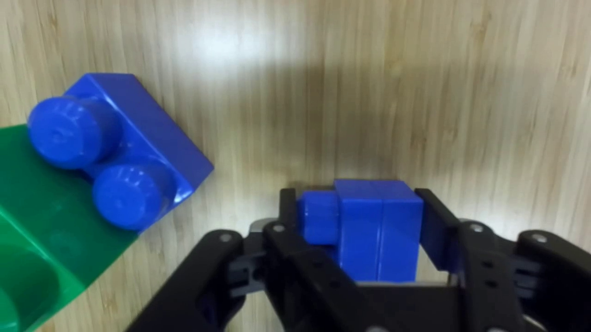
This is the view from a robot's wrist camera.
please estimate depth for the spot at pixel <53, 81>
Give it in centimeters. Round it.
17 centimeters.
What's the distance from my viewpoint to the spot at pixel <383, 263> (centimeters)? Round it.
16 centimeters.
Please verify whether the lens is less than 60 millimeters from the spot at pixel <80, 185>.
No.
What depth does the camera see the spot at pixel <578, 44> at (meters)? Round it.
0.16 meters.
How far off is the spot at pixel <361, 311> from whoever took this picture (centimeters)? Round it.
7 centimeters.
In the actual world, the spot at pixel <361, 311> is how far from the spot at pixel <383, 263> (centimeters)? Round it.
9 centimeters.
